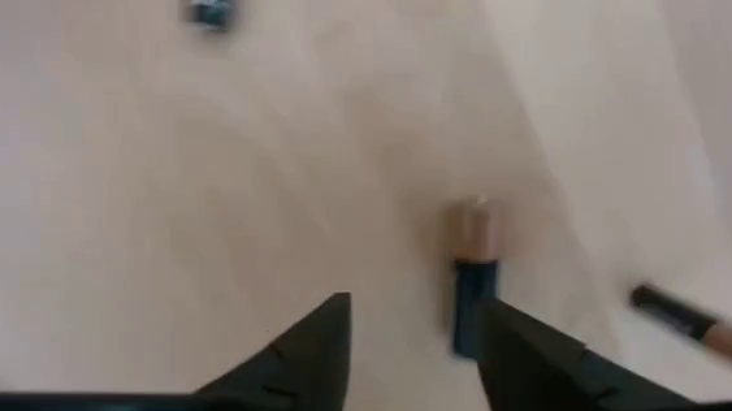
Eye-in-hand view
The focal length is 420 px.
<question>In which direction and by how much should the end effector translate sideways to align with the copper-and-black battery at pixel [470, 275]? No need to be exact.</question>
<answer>Lining my fingers up with the copper-and-black battery at pixel [470, 275] takes a sideways move of 18mm to the right.</answer>
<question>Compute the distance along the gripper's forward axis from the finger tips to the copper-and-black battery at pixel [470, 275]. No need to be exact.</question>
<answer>For the fingertips to be even with the copper-and-black battery at pixel [470, 275], the arm must advance 18mm.</answer>
